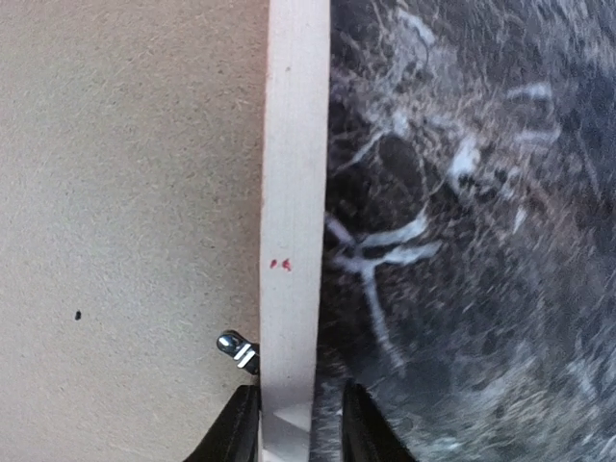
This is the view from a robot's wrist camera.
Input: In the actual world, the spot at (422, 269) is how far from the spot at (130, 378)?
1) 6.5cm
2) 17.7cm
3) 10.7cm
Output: 3)
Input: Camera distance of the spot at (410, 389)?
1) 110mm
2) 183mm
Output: 1)
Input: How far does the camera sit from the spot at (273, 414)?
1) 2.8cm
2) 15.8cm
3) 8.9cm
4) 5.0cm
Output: 3)
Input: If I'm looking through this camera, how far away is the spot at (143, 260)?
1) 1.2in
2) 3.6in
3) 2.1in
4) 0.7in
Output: 2)
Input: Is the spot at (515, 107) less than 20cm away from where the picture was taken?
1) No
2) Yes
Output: 2)
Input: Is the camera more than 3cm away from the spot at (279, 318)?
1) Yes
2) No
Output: 1)
